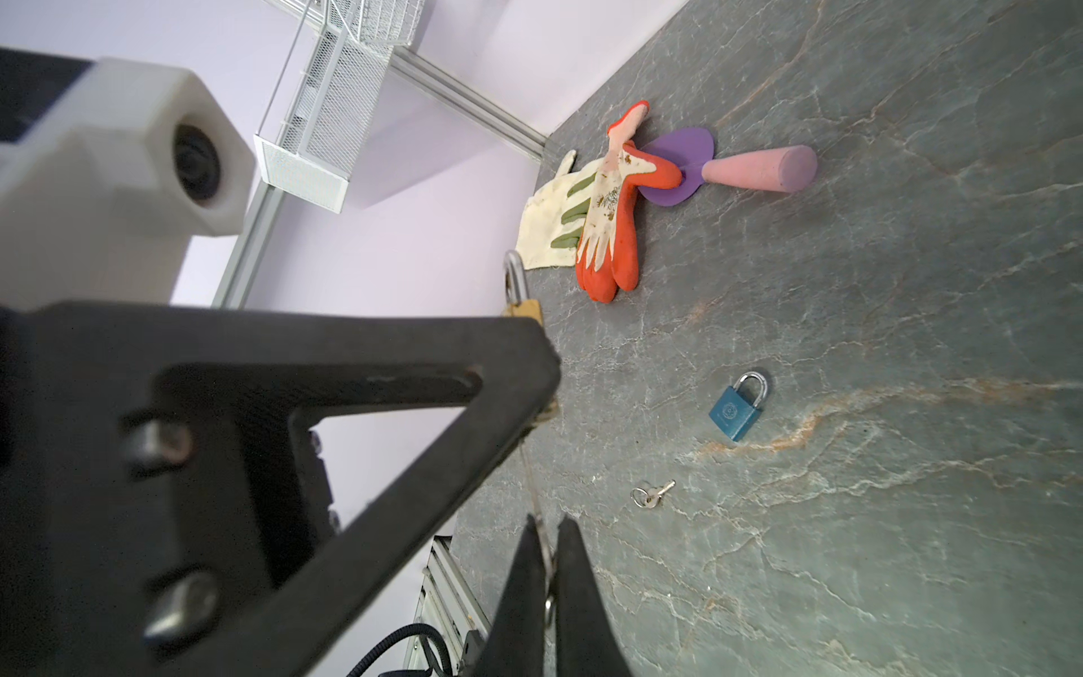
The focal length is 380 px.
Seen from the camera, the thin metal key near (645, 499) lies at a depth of 30 cm.
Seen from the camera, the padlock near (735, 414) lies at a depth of 25 cm.
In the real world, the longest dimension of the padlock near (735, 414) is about 4 cm.
